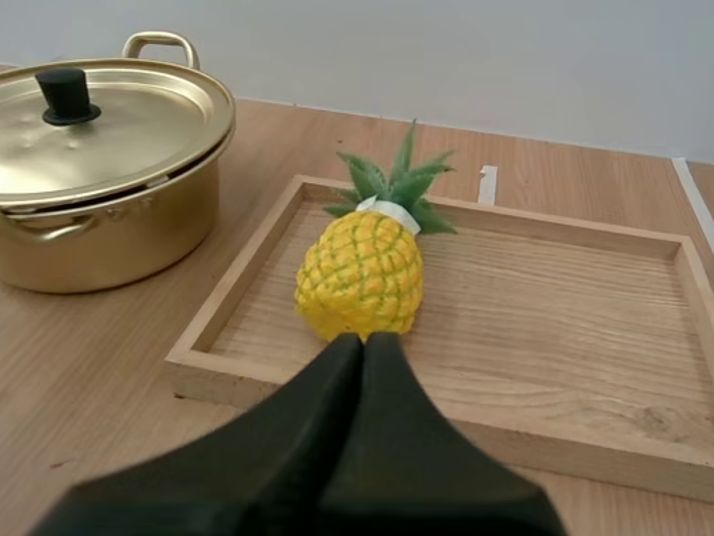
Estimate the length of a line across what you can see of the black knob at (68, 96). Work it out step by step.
Actual size ≈ 2.8 cm
Edge pixels: (63, 69), (73, 123)
Size in the image = √((73 - 63)² + (123 - 69)²) = 55 px
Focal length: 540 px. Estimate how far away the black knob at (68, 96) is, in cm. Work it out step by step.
Distance = focal length · actual size / size in the image = 540 · 2.8 / 55 = 27.5 cm
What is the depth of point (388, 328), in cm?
23.8
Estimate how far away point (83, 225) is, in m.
0.251
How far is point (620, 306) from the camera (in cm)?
30.4
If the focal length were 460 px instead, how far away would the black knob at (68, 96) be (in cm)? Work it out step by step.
Distance = focal length · actual size / size in the image = 460 · 2.8 / 55 = 23.4 cm
